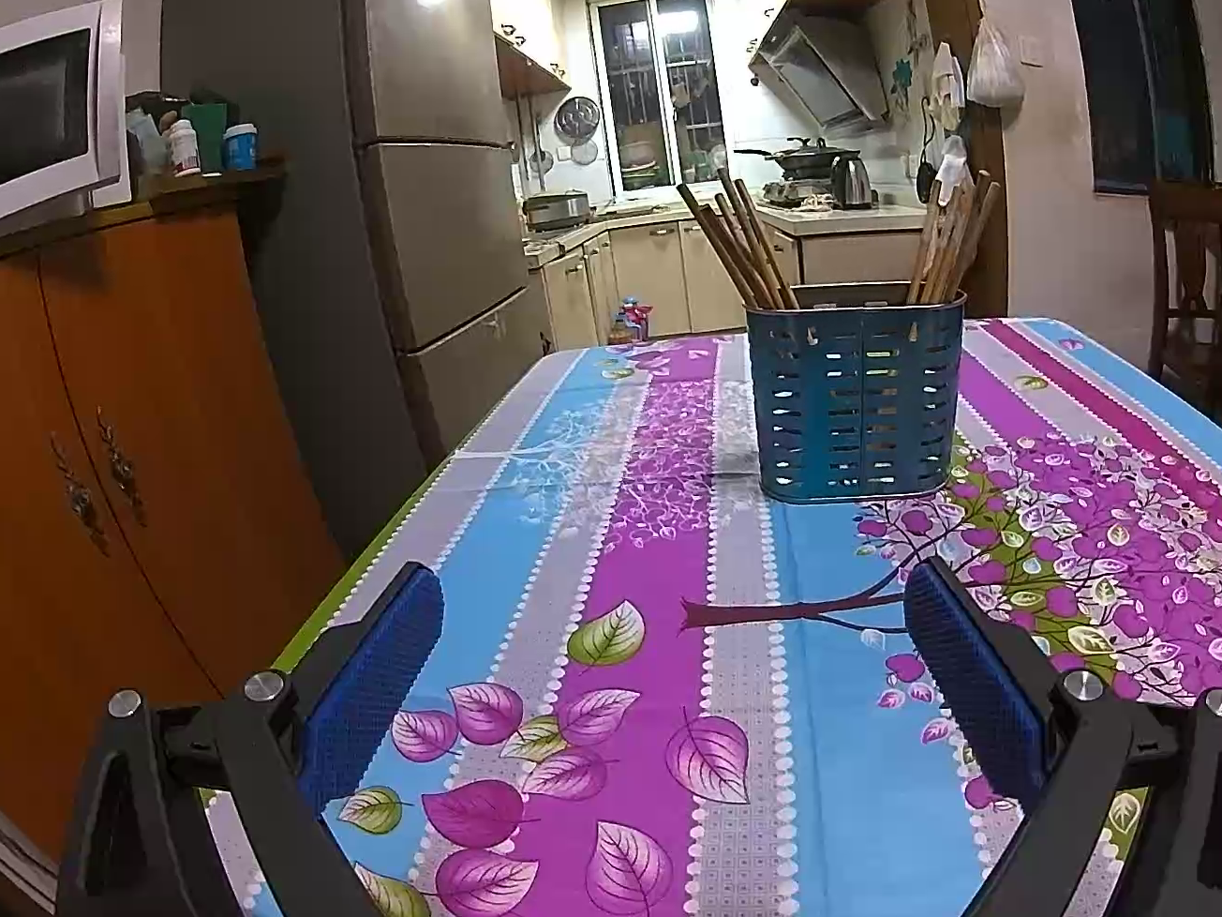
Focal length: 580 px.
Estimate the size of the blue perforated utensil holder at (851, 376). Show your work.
Physical size ≈ 15.9 cm
Edges: (854, 283), (863, 497)
Size in the image = √((863 − 854)² + (497 − 283)²) = 214 px
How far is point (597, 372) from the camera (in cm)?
74.2
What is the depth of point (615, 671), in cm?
28.2
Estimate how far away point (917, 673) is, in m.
0.25
